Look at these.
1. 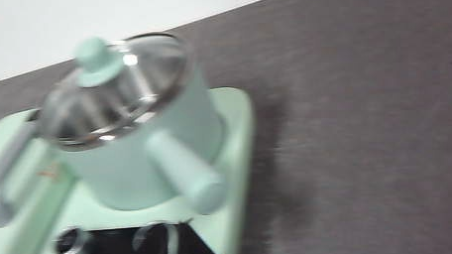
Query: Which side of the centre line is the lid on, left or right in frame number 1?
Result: left
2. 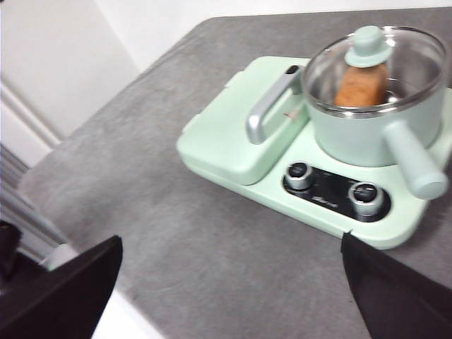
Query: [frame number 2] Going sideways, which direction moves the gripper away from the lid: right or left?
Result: left
